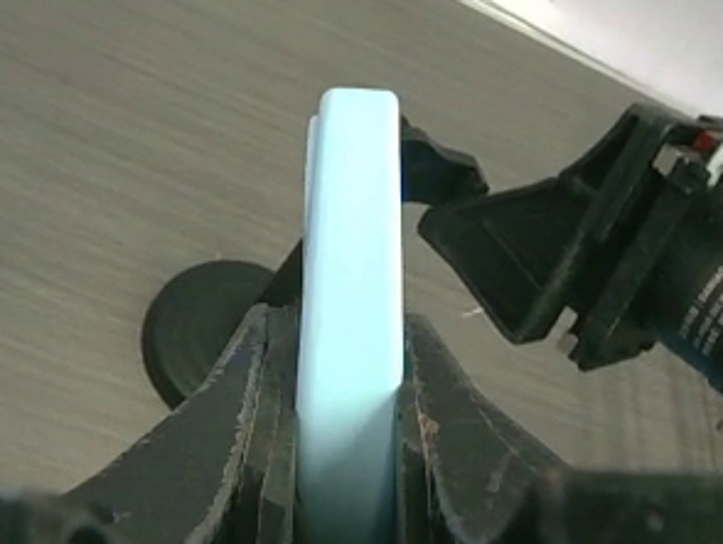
Between the phone seen at (357,257) and the surface at (478,267), the lens is nearest to the phone seen at (357,257).
The surface at (227,380) sits 11.4 cm from the camera.
Between the surface at (82,390) and the surface at (237,417), the one more in the foreground is the surface at (237,417).
The depth of the surface at (62,461) is 49.4 cm.
The Euclidean distance from the phone seen at (357,257) to the surface at (62,461) measures 41.5 cm.
